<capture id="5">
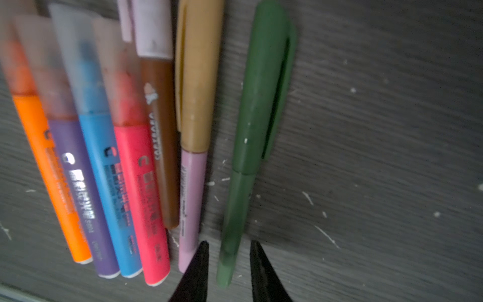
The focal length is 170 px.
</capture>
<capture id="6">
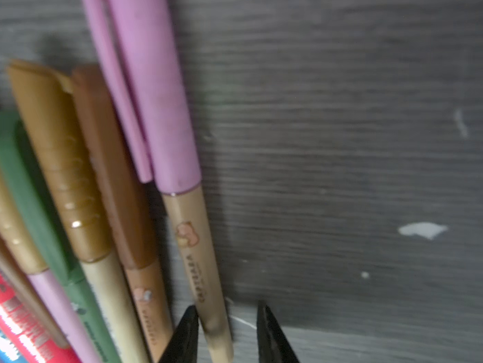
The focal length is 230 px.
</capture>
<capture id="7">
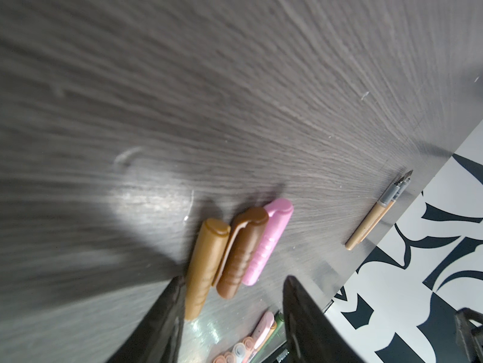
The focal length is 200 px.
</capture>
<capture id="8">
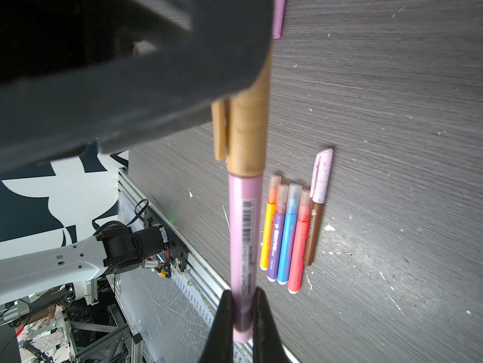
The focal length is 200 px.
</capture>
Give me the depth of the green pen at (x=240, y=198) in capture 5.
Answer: Approximately 8.0 centimetres.
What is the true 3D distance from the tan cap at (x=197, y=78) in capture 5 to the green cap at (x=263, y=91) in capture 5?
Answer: Looks like 2.5 centimetres.
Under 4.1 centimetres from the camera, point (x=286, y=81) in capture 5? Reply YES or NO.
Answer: NO.
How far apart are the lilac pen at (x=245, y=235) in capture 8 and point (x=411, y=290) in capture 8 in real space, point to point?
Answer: Roughly 21.9 centimetres in a straight line.
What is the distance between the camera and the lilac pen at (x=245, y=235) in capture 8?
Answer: That's 7.1 centimetres.
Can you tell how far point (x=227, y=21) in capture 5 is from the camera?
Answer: Roughly 6.6 centimetres from the viewpoint.
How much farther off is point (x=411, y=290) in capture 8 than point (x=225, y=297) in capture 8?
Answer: Point (x=411, y=290) in capture 8 sits 10.8 centimetres further back.
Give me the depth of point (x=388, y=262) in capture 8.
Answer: I'd say 20.3 centimetres.
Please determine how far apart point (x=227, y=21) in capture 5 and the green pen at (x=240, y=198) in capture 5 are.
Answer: Estimated: 7.0 centimetres.
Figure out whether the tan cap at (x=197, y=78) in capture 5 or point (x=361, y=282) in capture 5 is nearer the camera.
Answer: That would be the tan cap at (x=197, y=78) in capture 5.
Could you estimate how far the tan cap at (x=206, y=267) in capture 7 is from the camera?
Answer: The tan cap at (x=206, y=267) in capture 7 sits about 9.0 centimetres away.
